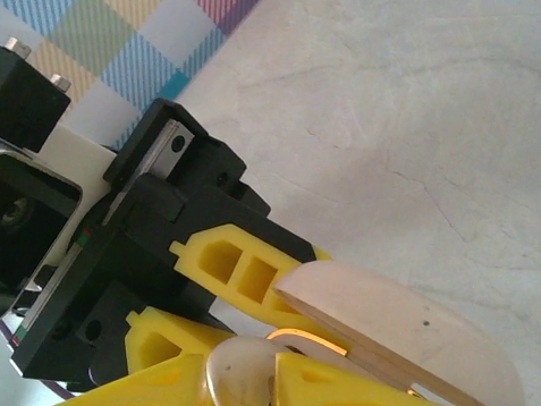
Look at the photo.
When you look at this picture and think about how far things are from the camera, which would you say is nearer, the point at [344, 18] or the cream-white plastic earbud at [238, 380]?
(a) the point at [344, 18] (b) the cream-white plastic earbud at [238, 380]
b
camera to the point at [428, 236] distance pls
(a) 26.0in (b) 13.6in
b
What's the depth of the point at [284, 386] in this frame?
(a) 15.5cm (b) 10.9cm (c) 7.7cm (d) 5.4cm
c
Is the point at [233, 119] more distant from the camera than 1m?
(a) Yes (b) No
b
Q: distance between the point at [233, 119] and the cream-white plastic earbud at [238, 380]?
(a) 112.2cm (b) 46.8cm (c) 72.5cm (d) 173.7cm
b
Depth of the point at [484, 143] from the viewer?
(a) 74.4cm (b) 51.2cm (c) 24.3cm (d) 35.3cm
d
